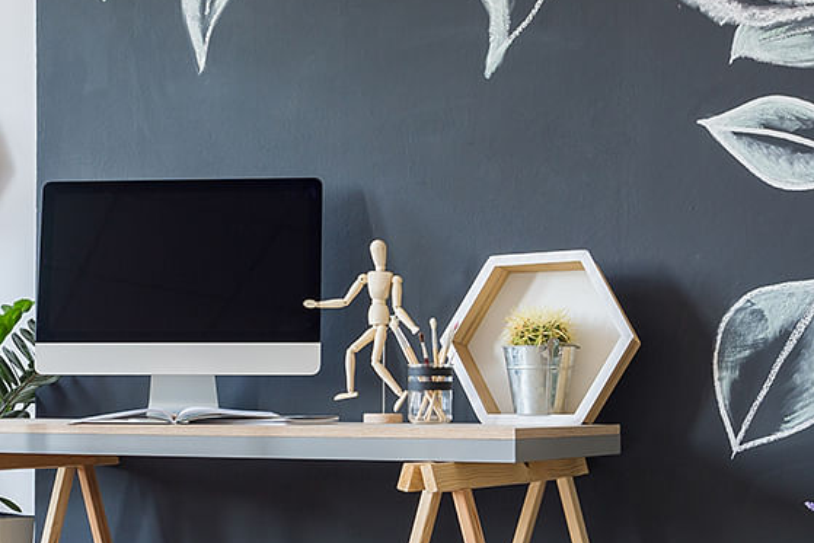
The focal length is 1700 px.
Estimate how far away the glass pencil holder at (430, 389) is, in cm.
280.5
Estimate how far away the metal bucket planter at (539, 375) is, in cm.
281.4
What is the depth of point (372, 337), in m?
2.979
